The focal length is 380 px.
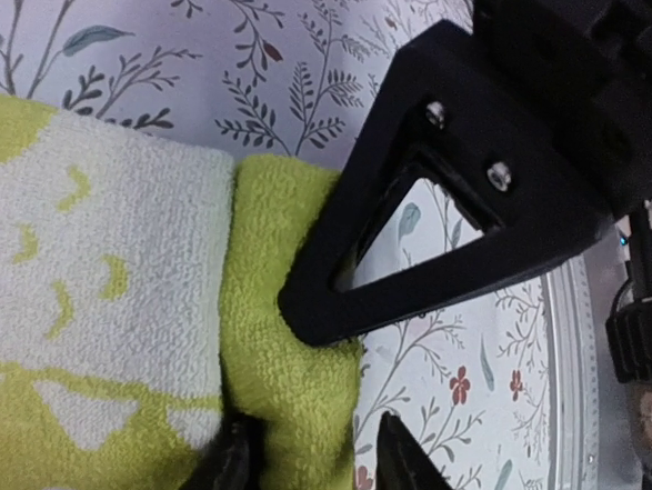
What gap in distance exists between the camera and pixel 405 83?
83 mm

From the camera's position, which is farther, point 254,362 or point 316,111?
point 316,111

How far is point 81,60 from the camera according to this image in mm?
97

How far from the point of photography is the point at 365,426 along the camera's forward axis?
12.7 centimetres

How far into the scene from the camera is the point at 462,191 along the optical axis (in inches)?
4.02

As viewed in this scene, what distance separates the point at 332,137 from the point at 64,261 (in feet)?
0.387

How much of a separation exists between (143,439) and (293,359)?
40mm

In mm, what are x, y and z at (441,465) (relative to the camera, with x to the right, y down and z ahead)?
(52, 98, 144)

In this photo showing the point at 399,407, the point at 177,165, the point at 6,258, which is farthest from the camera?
the point at 399,407

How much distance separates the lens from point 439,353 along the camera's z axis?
0.529 feet

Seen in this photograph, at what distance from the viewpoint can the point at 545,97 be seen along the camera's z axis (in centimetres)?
6.8

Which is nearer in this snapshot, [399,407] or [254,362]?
[254,362]

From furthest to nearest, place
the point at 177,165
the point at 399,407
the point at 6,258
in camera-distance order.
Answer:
the point at 399,407 → the point at 177,165 → the point at 6,258

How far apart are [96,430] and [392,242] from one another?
0.430ft

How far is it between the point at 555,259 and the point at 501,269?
12mm

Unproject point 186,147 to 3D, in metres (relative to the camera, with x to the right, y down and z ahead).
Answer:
(-0.037, -0.026, 0.092)

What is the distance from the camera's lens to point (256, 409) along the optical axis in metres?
0.085

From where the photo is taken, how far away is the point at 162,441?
7.2 centimetres

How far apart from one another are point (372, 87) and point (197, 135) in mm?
110

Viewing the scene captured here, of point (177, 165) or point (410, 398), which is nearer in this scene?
point (177, 165)

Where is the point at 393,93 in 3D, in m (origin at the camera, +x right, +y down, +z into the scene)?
(0.016, -0.036, 0.085)

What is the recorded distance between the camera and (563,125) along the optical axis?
6.6 centimetres
